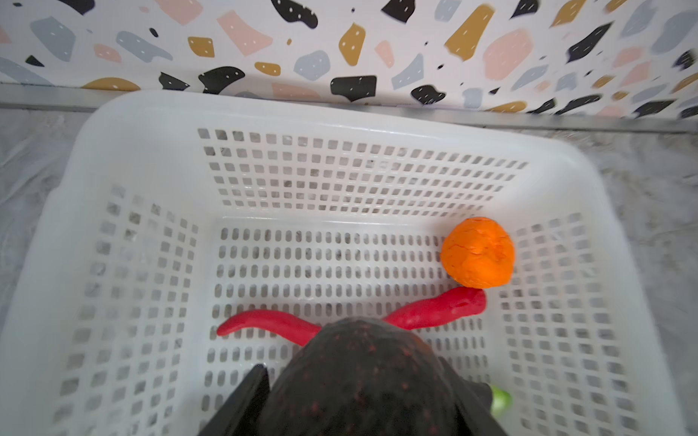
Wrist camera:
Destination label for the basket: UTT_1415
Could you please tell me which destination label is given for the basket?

UTT_1415

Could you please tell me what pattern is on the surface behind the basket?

Multicoloured terrazzo-style speckles

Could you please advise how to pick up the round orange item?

Close the gripper gently around its sides so that it does not roll away, keeping clear of the basket wall.

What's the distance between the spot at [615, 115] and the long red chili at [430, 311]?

About 47.6 cm apart.

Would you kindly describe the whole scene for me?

A white plastic basket with many small holes sits on a grey marbled surface, in front of a colourful speckled backdrop. Inside it are a round orange item and long red chili-like items, with a bit of green showing lower down. A dark gripper reaches in from the bottom of the view and hides part of the contents.

